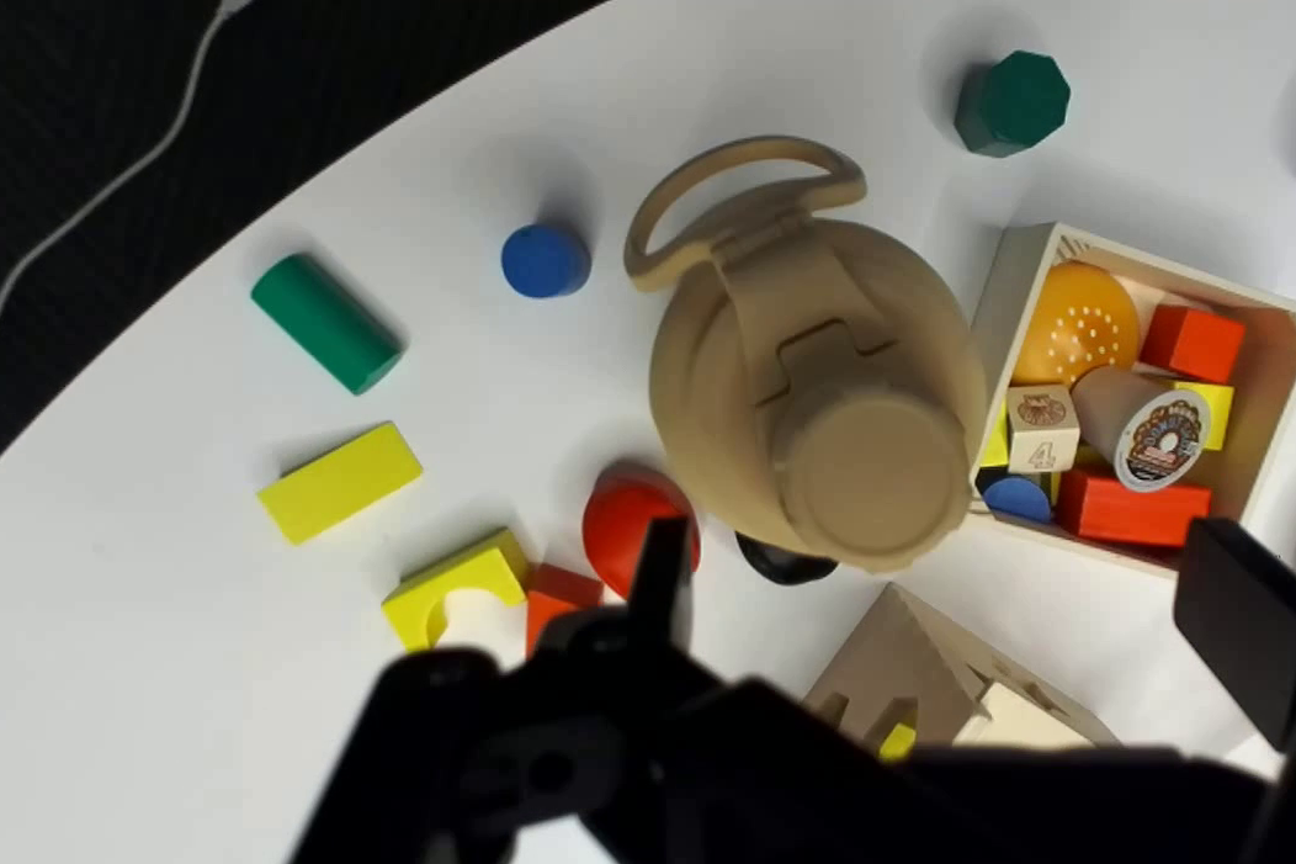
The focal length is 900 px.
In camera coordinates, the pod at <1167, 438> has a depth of 40 cm.
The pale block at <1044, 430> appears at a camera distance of 41 cm.
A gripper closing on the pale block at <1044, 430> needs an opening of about 3 cm.
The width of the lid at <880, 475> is 4 cm.
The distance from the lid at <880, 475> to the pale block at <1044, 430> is 25 cm.
